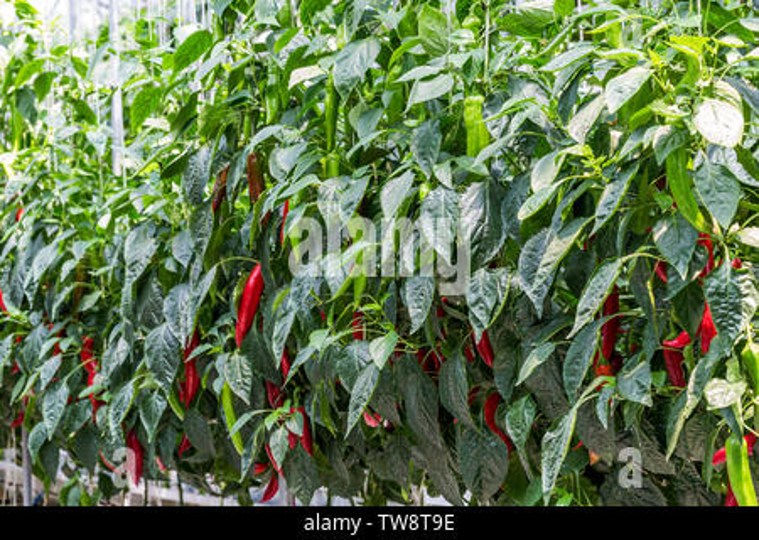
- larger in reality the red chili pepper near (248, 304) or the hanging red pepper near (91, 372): hanging red pepper
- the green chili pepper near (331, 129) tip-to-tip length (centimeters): 14
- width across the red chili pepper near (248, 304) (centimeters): 3
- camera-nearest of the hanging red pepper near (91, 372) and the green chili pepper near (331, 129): green chili pepper
